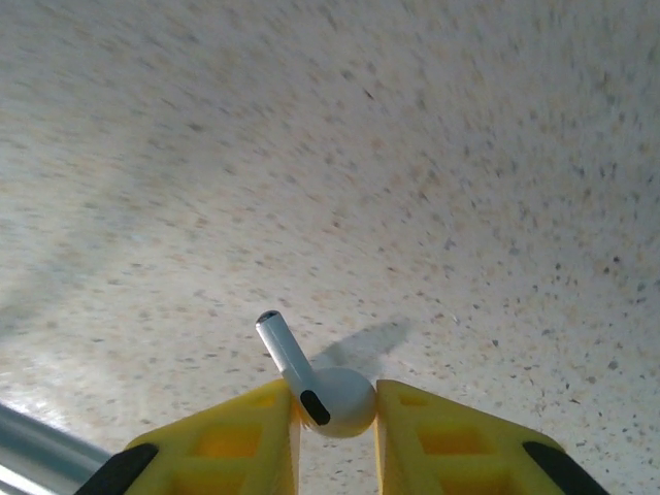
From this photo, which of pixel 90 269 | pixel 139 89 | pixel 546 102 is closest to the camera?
pixel 546 102

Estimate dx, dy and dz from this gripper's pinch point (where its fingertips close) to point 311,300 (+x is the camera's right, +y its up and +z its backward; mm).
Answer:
(-10, 12, -91)

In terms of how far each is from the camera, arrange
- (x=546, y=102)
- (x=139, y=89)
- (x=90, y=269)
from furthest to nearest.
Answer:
(x=90, y=269)
(x=139, y=89)
(x=546, y=102)

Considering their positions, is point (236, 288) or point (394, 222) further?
point (236, 288)

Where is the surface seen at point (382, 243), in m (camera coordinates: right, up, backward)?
(0.022, 0.003, -0.173)

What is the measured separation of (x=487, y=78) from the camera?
0.152 metres

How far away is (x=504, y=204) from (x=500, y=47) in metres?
0.059

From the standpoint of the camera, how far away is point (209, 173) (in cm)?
18.3

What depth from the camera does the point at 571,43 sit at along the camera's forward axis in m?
0.145

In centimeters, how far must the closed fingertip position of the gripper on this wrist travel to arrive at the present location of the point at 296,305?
9.5

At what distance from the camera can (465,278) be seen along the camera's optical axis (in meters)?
0.168

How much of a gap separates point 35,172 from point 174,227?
8.1cm

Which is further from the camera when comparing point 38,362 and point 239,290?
point 38,362

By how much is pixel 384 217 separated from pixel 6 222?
198 millimetres

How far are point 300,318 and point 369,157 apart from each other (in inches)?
3.09

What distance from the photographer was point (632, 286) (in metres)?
0.156

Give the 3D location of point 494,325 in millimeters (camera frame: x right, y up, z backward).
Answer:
(69, -31, -169)

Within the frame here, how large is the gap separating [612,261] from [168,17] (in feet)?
0.685

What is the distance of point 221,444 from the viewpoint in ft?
0.237

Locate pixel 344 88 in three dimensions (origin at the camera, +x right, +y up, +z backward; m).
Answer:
(0.005, 0.066, -0.164)

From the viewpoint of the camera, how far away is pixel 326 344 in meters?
0.187

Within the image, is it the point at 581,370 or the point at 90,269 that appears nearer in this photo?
the point at 581,370

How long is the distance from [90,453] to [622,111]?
308mm

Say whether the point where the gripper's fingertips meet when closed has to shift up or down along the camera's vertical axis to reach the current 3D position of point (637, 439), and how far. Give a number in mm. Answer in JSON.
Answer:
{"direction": "down", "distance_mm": 44}

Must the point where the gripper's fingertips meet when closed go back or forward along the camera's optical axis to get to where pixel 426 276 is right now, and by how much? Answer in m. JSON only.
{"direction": "forward", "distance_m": 0.079}

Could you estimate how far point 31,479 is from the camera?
24.4 cm

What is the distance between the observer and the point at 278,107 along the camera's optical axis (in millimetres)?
171
